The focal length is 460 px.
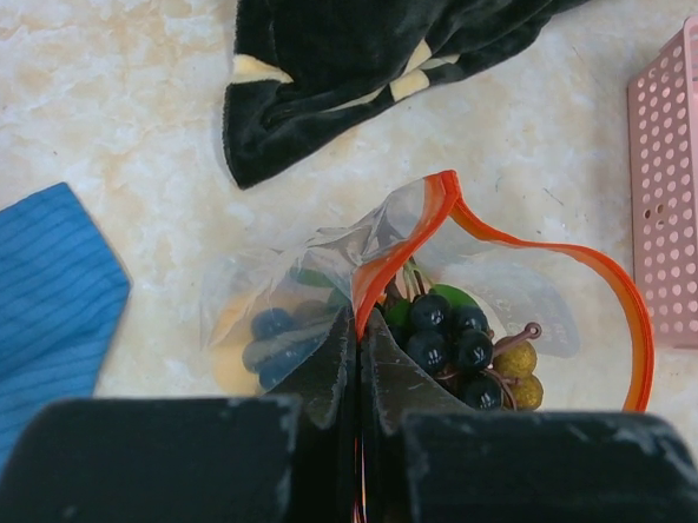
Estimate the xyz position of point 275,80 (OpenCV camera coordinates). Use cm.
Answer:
(-6.3, -15.4, 39.2)

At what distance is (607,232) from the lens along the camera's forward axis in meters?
0.43

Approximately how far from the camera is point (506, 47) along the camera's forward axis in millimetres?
436

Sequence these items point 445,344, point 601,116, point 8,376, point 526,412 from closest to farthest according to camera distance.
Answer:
point 526,412 → point 445,344 → point 8,376 → point 601,116

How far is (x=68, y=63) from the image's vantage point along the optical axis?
0.40 m

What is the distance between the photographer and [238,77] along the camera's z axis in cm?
39.5

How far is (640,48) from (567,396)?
14.51 inches

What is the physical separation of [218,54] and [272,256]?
19.4 centimetres

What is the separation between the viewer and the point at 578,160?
437mm

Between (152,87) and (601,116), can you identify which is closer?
(152,87)

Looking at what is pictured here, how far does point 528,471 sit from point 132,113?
1.447 ft

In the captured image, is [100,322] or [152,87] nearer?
[100,322]

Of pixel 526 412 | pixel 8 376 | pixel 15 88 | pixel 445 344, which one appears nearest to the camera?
pixel 526 412

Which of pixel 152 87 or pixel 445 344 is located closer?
pixel 445 344

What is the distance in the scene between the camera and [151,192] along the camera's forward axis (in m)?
0.39

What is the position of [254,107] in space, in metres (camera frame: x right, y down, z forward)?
(-0.080, -0.130, 0.389)

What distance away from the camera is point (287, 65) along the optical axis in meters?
0.39

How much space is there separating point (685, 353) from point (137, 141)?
52.3cm

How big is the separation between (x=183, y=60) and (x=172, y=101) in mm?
42

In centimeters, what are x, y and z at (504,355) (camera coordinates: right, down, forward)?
(7.1, 4.3, 21.1)

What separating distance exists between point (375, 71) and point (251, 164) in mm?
127

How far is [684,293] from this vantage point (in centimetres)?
35.5

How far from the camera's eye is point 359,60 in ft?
1.19
